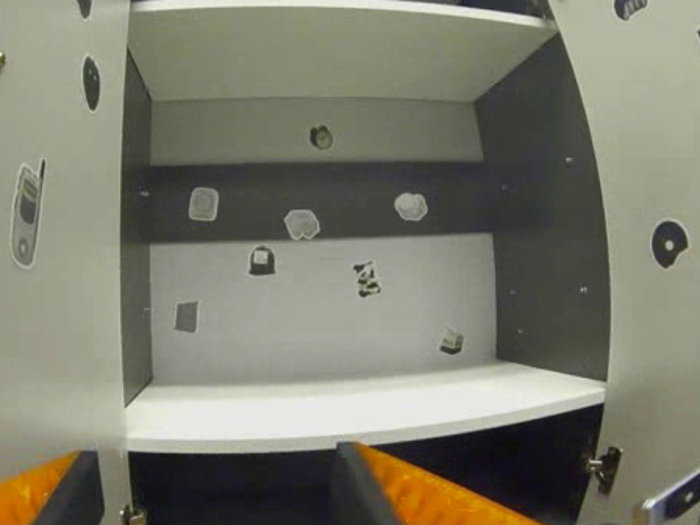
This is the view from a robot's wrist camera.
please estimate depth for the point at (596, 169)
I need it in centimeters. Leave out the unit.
50.8
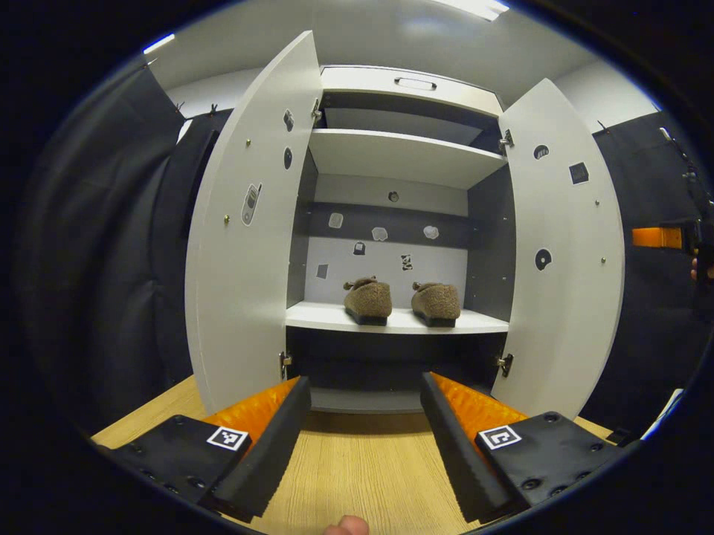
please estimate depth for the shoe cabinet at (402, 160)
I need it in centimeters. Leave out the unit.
49.8
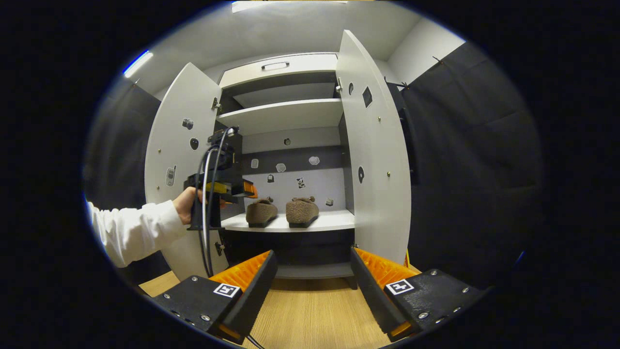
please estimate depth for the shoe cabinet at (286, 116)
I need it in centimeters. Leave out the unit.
55.7
